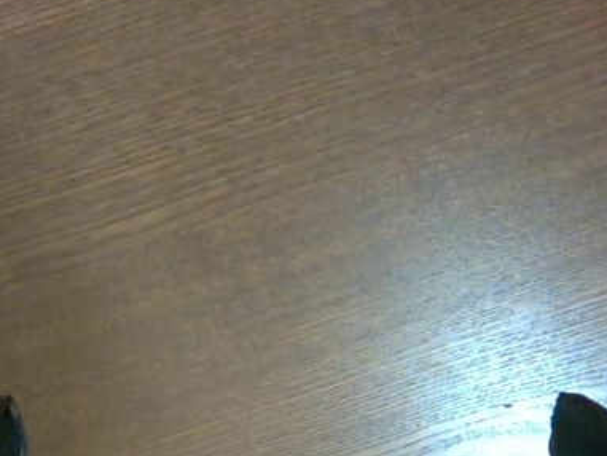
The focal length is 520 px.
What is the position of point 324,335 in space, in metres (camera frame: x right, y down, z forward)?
(0.010, 0.054, 0.258)

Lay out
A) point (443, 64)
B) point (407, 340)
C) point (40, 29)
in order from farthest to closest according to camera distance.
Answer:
point (407, 340) → point (443, 64) → point (40, 29)

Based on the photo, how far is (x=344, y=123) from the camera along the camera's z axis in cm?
24.0

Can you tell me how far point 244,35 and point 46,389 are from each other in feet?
0.63

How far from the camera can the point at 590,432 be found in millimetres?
85

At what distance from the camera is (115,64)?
0.731 ft

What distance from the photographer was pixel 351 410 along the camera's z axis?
26.7 cm

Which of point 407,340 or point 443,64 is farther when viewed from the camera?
point 407,340

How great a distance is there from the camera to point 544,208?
261 millimetres

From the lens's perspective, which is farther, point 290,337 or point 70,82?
point 290,337

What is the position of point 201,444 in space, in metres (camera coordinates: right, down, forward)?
(-0.052, 0.111, 0.260)

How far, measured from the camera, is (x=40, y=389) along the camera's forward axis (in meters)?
0.24

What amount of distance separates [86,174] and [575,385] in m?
0.27

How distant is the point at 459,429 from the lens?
10.93 inches

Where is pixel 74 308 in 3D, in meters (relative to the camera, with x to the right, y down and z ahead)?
(-0.109, 0.038, 0.239)

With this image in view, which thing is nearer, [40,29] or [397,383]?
[40,29]

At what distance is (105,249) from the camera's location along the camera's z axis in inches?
9.31

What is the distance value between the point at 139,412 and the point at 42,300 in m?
0.07

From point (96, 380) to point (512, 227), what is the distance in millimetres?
218

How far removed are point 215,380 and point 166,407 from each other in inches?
1.12

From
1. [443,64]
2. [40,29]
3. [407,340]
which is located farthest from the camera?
[407,340]

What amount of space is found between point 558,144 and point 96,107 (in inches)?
8.55

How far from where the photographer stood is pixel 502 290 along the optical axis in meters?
0.27
